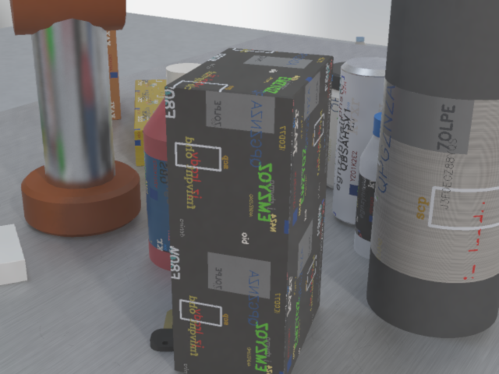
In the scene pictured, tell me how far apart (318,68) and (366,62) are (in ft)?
0.627

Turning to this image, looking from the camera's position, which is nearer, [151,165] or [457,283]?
[457,283]

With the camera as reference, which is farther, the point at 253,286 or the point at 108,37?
the point at 108,37

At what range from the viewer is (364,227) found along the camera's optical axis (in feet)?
1.792

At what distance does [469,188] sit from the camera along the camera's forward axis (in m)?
0.417

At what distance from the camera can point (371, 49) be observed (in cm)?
127.2

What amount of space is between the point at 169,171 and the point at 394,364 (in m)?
0.180

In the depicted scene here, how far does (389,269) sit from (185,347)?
13.9cm

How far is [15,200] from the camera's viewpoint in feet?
2.122

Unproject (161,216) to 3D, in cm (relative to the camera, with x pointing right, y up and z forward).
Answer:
(-6.3, -2.2, 51.8)

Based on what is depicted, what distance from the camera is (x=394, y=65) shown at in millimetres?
421

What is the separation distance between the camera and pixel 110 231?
589 mm

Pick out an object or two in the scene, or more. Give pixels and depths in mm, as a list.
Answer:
- key (164, 336): 448 mm

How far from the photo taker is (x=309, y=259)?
0.432 metres

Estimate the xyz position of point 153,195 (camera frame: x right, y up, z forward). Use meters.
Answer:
(-0.068, -0.006, 0.517)

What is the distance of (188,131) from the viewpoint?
0.361m

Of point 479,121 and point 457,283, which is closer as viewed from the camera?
point 479,121

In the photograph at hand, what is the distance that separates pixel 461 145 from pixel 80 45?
0.962ft
